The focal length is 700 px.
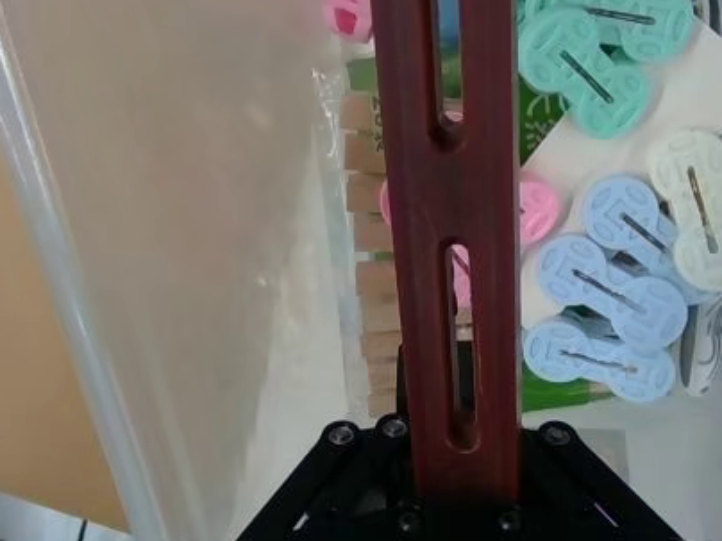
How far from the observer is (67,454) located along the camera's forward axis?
0.529 m

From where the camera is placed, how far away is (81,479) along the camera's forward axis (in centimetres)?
53.1

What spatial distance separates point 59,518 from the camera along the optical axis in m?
0.700

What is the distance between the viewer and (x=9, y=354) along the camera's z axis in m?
0.520

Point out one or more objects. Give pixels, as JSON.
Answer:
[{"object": "handle", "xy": [442, 175]}]
